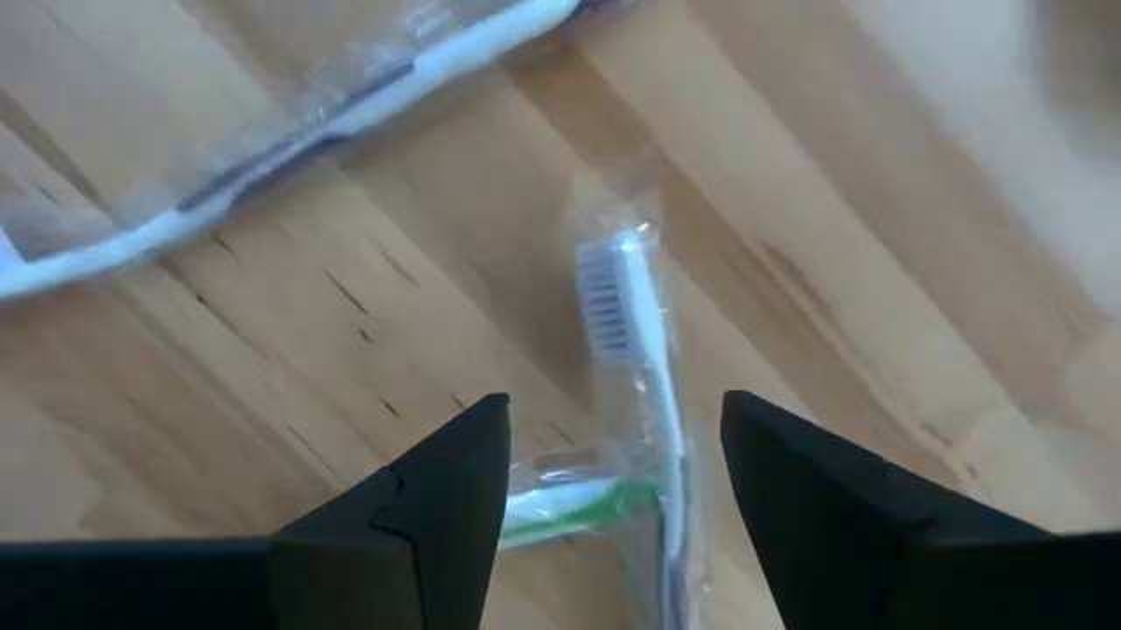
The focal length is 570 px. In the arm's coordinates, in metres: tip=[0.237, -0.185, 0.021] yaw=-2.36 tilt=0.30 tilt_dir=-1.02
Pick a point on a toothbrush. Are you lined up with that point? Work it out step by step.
Toothbrush: at (624, 321)
Spot straight below the gripper: (604, 380)
Offset right in the image ≈ 0.004 m
Offset up in the image ≈ 0.016 m
Image right, in the arm's axes = (cos(yaw), sin(yaw)) = (cos(-2.36), sin(-2.36)) = (-0.710, -0.704)
Image up, in the arm's axes = (-sin(yaw), cos(yaw)) = (0.704, -0.710)
Move = offset right × image right + offset up × image up = 0.004 × (-0.710, -0.704) + 0.016 × (0.704, -0.710) = (0.008, -0.014) m
Target = tip + move = (0.237, -0.185) + (0.008, -0.014) = (0.245, -0.199) m
Length of the move = √(0.008² + (-0.014)²) = 0.016 m
Lined up (within 0.02 m)? 0.016 < 0.02, so yes
